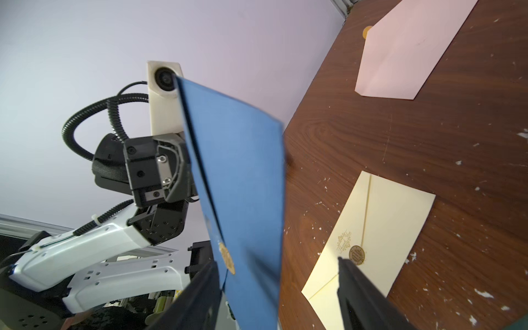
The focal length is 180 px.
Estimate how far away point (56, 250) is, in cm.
27.7
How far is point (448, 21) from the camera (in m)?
0.308
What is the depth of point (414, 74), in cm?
33.1
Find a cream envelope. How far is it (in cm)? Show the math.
Pixel: (385, 210)
Endpoints: (329, 237), (399, 271)
Size in pixels = √((399 − 329)² + (271 − 237)²) = 78 px
Physical size ≈ 11.4 cm
Depth = focal length × physical size ÷ size in pixels = 180 × 11.4 ÷ 78 = 26.3 cm
